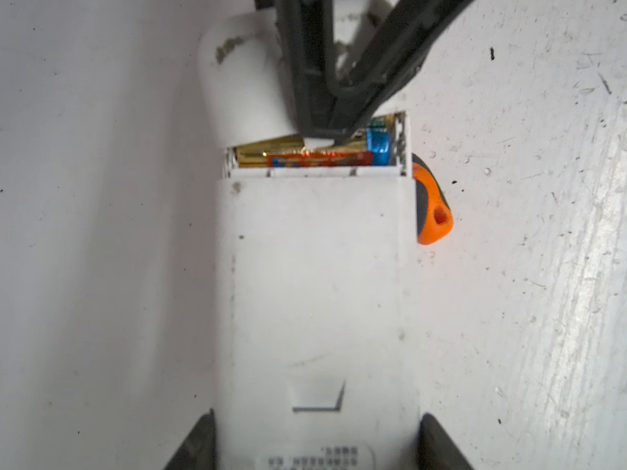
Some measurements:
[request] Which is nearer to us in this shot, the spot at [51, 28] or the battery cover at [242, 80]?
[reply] the battery cover at [242, 80]
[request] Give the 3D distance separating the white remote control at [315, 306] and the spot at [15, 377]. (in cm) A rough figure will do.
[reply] approximately 26 cm
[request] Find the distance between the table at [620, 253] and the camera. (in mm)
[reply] approximately 164 mm
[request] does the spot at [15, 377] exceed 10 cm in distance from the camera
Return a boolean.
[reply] true
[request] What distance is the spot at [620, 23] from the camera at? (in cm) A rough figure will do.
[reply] approximately 17 cm
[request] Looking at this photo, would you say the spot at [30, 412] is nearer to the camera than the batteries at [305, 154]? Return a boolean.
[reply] false
